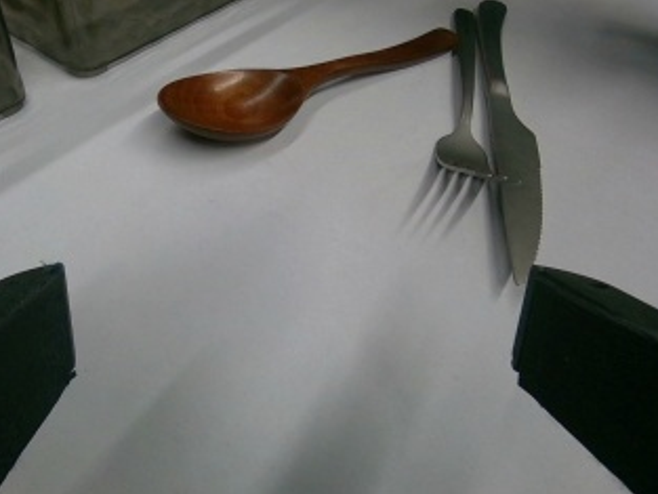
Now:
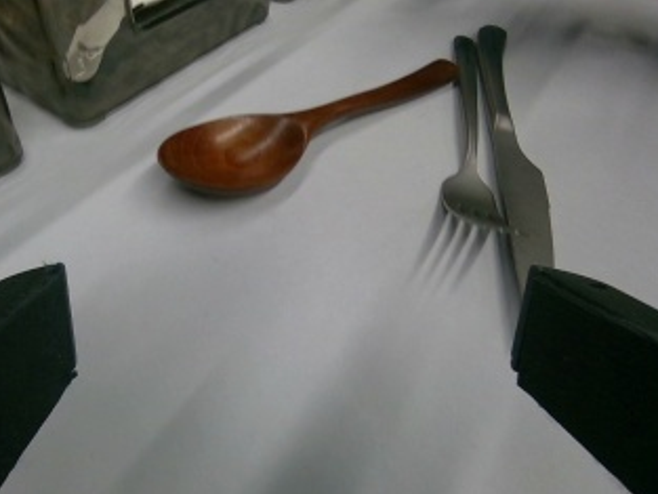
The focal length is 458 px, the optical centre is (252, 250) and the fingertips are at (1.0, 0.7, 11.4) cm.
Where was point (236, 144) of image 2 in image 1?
[235, 95]
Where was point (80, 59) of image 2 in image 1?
[85, 5]
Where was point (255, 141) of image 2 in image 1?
[253, 94]
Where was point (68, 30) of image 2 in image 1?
out of view
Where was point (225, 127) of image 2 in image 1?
[224, 79]
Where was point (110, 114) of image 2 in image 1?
[112, 66]
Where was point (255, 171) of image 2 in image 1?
[253, 120]
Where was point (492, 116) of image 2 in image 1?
[489, 83]
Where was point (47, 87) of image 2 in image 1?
[52, 37]
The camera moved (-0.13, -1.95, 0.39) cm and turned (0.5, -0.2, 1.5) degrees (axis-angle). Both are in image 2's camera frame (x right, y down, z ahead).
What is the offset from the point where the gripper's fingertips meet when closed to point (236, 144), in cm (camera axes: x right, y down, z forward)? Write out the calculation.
In image 1: (235, 95)
Lens distortion: small
Without the rotation = (235, 95) rotated by (-0.5, 0.2, -1.5) degrees = (233, 100)
Shift in y = 100 - 144 = -44 px
Pixels from centre = 100 - 250 = -150 px
Depth = (focal length * move down - pixels from centre * move ahead) / shift = (458 * (-1.95) - (-150) * 0.39) / (-44) = (-893.1 - (-58.5)) / (-44) = -834.6 / (-44) = 19.0 cm
Right of the camera = (x - centre x) * depth / focal length = (236 - 252) * 19.0 / 458 = -0.7 cm
Down from the camera = (y - centre y) * depth / focal length = (144 - 250) * 19.0 / 458 = -4.4 cm
From the fingertips = (right, down, depth) - fingertips = (-0.7, -4.4, 19.0) - (1.0, 0.7, 11.4) = (-1.7, -5.1, 7.6) cm
Between the fingers? no
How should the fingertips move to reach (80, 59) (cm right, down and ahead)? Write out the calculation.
In image 1: (85, 5)
Lens distortion: small
Without the rotation = (85, 5) rotated by (-0.5, 0.2, -1.5) degrees = (81, 15)
Shift in y = 15 - 59 = -44 px
Pixels from centre = 15 - 250 = -235 px
Depth = (focal length * move down - pixels from centre * move ahead) / shift = (458 * (-1.95) - (-235) * 0.39) / (-44) = (-893.1 - (-91.65)) / (-44) = -801.45 / (-44) = 18.2 cm
Right of the camera = (x - centre x) * depth / focal length = (80 - 252) * 18.2 / 458 = -6.8 cm
Down from the camera = (y - centre y) * depth / focal length = (59 - 250) * 18.2 / 458 = -7.6 cm
From the fingertips = (right, down, depth) - fingertips = (-6.8, -7.6, 18.2) - (1.0, 0.7, 11.4) = (-7.8, -8.3, 6.8) cm
Between the fingers? no
